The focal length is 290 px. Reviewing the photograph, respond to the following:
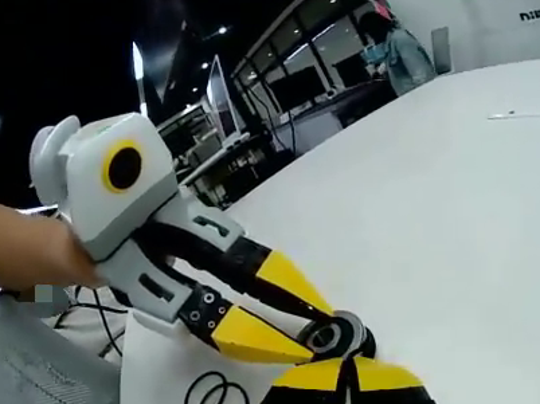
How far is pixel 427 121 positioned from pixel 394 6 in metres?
2.213

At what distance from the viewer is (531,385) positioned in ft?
0.182

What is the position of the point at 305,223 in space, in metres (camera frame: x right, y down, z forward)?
(0.041, 0.025, 0.323)

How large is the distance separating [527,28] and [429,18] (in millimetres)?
1341

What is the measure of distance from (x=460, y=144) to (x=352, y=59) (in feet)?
10.174

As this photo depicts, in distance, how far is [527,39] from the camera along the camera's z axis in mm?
617

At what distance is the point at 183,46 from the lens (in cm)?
63.2

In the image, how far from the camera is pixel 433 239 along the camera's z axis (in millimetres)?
172

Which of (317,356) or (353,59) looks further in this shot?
(353,59)

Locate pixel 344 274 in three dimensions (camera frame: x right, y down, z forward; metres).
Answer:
(0.054, 0.054, 0.200)

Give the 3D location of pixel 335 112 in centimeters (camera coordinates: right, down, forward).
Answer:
(45.0, -66.4, 196.7)

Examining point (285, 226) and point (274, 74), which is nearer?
point (285, 226)

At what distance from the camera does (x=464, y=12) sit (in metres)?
1.420

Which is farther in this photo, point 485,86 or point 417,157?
point 485,86

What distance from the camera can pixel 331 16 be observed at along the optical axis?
10.575ft

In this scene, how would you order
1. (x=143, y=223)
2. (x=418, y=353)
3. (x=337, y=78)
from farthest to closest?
(x=337, y=78), (x=143, y=223), (x=418, y=353)

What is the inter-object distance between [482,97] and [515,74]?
0.221 m

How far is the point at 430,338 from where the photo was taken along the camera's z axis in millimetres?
110

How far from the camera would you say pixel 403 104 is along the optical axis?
66.8 centimetres

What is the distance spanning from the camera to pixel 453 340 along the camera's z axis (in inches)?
3.97

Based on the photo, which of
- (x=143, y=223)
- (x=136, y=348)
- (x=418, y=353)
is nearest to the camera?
(x=418, y=353)

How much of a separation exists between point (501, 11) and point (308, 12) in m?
2.780

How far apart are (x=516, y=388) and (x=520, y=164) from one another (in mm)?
203
